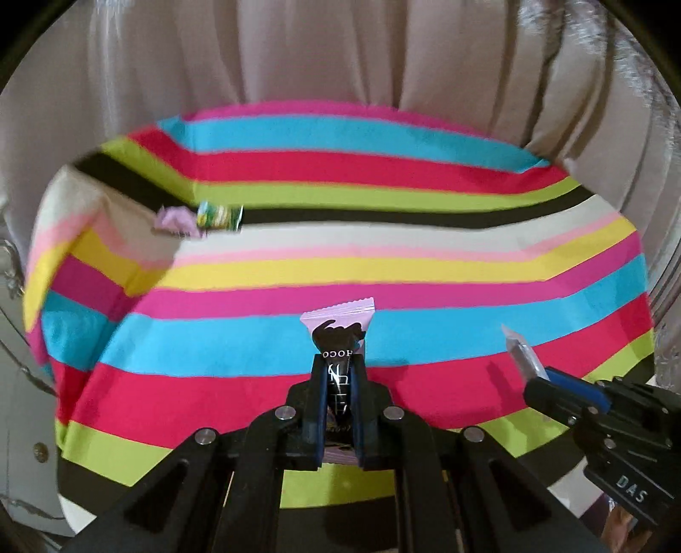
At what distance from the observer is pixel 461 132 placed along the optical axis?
40.8 cm

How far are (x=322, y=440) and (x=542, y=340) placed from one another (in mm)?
323

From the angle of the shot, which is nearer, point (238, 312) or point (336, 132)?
point (238, 312)

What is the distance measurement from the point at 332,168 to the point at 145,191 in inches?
11.87

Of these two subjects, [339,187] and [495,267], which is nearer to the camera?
[495,267]

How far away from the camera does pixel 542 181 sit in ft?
1.35

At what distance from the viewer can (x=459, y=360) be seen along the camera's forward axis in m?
0.23

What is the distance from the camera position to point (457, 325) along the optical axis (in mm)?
265

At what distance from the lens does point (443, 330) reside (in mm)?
260

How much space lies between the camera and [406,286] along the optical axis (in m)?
0.30

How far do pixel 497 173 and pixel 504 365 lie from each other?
43.1 cm

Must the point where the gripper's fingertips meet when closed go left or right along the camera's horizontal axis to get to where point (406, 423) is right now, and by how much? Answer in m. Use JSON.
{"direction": "right", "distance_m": 0.022}

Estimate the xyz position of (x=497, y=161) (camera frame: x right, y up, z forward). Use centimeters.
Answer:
(34.6, 28.2, 43.6)

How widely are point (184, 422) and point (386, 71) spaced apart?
0.56 meters

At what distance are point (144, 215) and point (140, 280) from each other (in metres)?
0.09

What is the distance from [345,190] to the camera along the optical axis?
16.59 inches

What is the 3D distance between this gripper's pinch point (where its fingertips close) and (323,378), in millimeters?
28

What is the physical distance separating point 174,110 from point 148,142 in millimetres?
126

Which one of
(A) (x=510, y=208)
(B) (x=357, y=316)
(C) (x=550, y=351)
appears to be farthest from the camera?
(A) (x=510, y=208)

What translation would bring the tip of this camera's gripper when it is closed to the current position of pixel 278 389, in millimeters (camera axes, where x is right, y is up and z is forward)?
(-48, -45, 75)

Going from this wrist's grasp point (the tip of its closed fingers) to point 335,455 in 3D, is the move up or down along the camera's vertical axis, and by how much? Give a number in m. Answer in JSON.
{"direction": "down", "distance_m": 0.036}

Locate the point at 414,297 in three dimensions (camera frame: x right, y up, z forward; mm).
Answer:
(88, -5, 289)

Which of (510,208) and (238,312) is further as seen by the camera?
(510,208)

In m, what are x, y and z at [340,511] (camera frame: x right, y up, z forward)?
(0.003, -0.156, 0.139)

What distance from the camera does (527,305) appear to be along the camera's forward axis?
0.30 meters

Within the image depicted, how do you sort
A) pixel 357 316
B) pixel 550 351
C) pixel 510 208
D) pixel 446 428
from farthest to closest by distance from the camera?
pixel 510 208 → pixel 550 351 → pixel 446 428 → pixel 357 316

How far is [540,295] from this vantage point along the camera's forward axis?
31.4cm
